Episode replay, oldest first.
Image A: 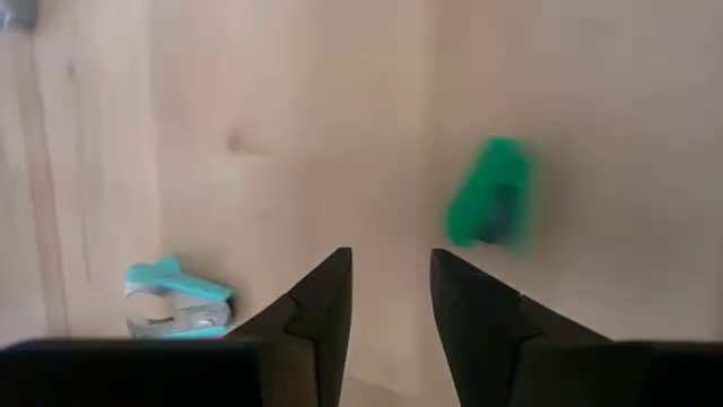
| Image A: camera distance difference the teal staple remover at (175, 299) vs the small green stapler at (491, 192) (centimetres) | 7 |
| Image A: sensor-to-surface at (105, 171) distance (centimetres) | 21 |
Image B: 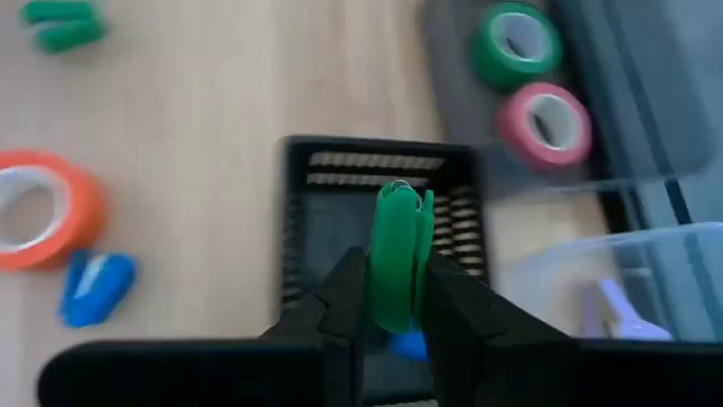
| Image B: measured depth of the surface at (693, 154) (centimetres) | 22 |
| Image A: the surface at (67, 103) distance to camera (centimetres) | 21 |
